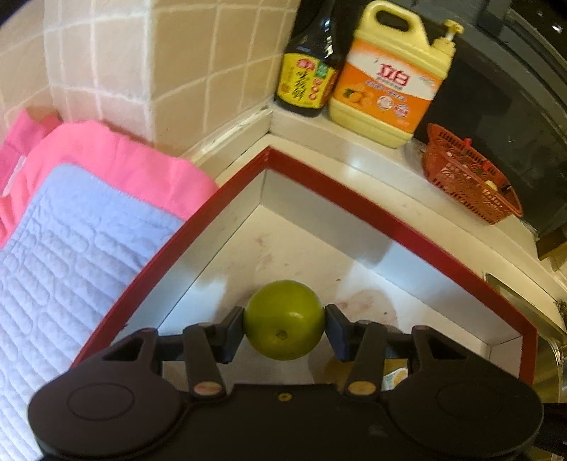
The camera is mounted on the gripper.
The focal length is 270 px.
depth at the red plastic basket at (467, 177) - 0.312m
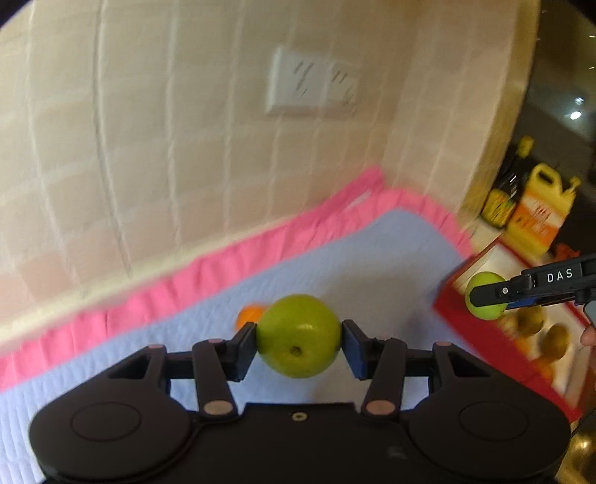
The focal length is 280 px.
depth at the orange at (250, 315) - 0.297m
